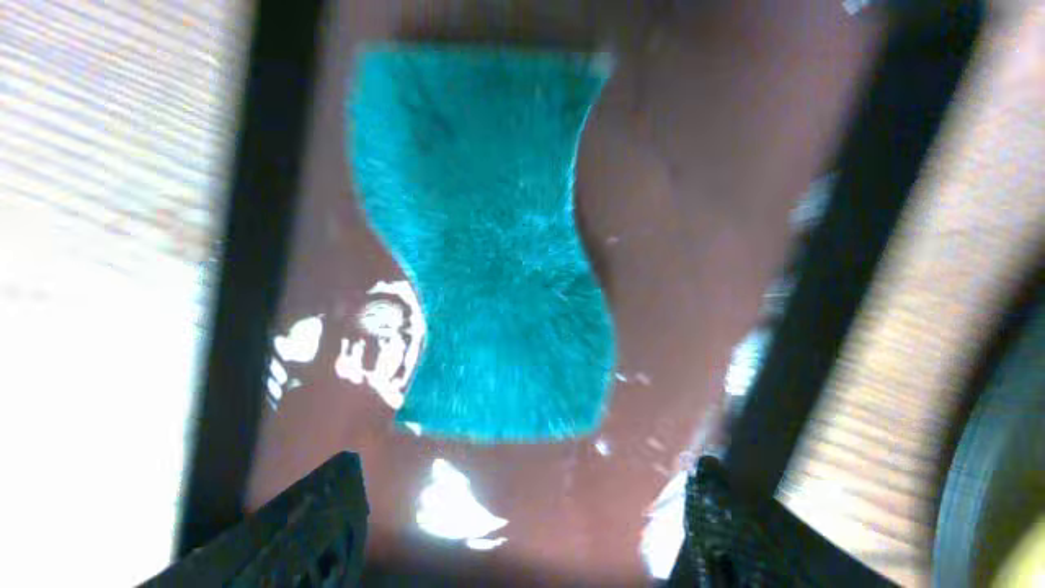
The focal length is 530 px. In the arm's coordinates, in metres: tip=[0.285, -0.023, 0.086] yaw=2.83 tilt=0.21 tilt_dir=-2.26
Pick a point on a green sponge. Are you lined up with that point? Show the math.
Green sponge: at (502, 245)
Spot straight below the gripper: (503, 317)
Gap right in the image ≈ -0.001 m
Gap up in the image ≈ 0.027 m
Image right, in the arm's axes = (cos(yaw), sin(yaw)) = (cos(2.83), sin(2.83)) = (-0.952, 0.307)
Image up, in the arm's axes = (-sin(yaw), cos(yaw)) = (-0.307, -0.952)
Move = gap right × image right + gap up × image up = -0.001 × (-0.952, 0.307) + 0.027 × (-0.307, -0.952) = (-0.007, -0.026) m
New position = tip + move = (0.285, -0.023) + (-0.007, -0.026) = (0.278, -0.049) m
Distance to move = √((-0.007)² + (-0.026)²) = 0.027 m
Lined up (within 0.02 m)? 0.027 ≥ 0.02, so no
